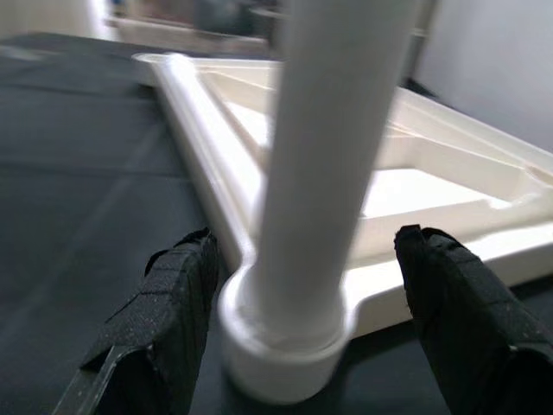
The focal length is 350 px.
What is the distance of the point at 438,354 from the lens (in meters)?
0.078

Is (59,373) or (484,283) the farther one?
(59,373)

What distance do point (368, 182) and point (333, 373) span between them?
88 millimetres

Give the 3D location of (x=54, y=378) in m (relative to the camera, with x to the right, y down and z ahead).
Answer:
(-0.085, 0.067, 0.134)

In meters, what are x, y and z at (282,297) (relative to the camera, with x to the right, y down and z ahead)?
(0.002, 0.030, 0.113)

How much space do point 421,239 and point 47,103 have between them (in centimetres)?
44.3

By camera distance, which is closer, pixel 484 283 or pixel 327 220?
pixel 484 283

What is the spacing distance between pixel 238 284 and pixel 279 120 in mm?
65

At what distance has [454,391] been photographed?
2.81 inches

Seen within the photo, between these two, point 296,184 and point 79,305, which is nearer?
point 296,184

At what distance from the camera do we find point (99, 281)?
17.7cm

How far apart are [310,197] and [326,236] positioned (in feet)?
0.044

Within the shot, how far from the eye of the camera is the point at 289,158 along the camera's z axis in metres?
0.092

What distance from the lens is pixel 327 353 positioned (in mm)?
118

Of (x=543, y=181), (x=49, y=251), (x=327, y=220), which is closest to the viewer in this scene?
(x=327, y=220)

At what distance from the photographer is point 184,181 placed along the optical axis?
0.272m

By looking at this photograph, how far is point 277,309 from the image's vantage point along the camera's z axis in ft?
0.380

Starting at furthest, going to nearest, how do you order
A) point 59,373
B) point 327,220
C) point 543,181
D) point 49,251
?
point 543,181 → point 49,251 → point 59,373 → point 327,220

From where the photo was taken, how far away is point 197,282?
82 mm

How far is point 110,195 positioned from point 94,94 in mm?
255

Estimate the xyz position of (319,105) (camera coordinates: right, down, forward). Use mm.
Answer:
(10, -24, 84)

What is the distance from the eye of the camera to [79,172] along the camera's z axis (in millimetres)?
270
